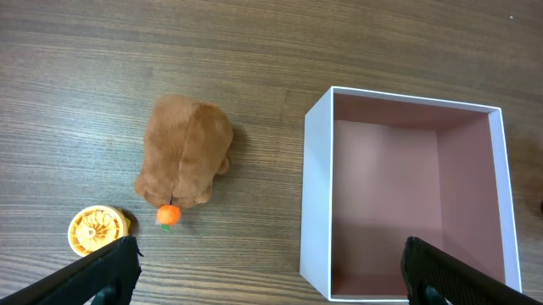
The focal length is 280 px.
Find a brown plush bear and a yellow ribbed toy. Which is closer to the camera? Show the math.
Brown plush bear: pixel (189, 134), depth: about 23.4 cm
Yellow ribbed toy: pixel (98, 224), depth: about 26.4 cm
Depths: 23.4 < 26.4
Closer: brown plush bear
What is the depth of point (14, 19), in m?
0.31
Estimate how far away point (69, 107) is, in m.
0.30
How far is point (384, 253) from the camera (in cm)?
33.2
